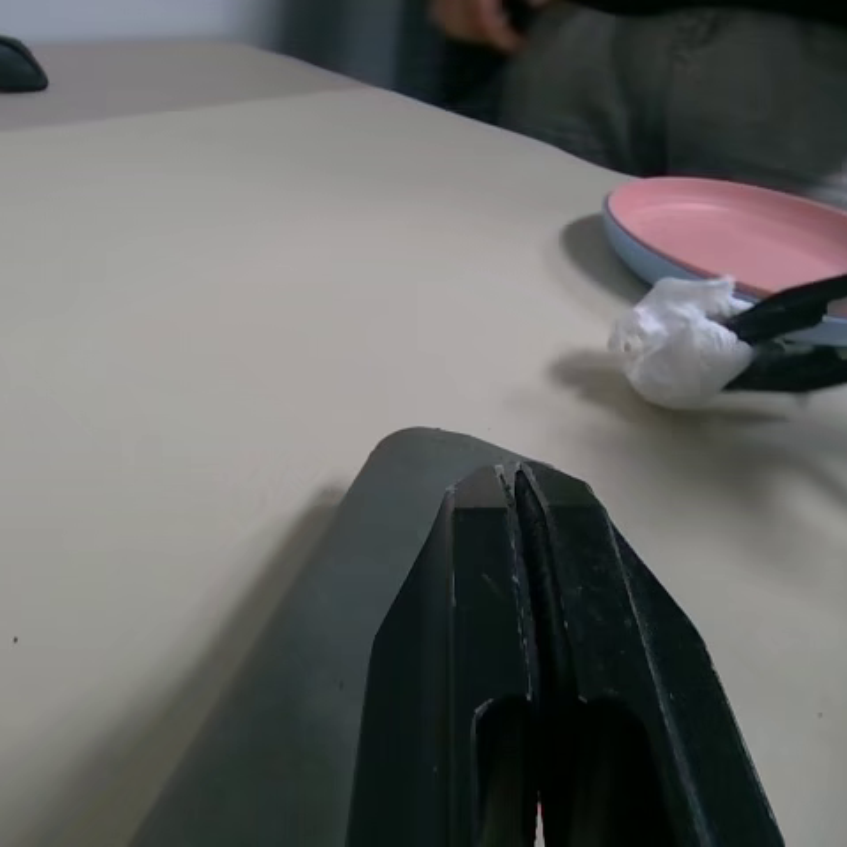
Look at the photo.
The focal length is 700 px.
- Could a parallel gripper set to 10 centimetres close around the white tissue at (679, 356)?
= Yes.
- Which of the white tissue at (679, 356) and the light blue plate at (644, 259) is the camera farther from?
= light blue plate
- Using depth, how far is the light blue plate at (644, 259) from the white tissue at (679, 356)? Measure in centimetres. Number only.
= 13.0
